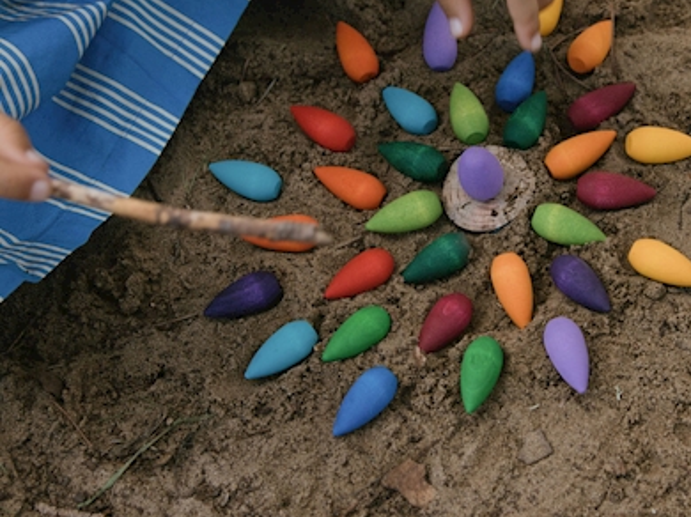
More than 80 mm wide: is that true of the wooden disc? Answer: No.
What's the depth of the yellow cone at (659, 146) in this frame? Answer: Approx. 704 mm.
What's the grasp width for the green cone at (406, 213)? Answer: Approx. 17 mm.
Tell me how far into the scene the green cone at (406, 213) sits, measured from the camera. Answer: Approx. 697 mm.
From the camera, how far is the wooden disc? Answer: Approx. 703 mm.
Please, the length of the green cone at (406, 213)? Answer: Approx. 39 mm.
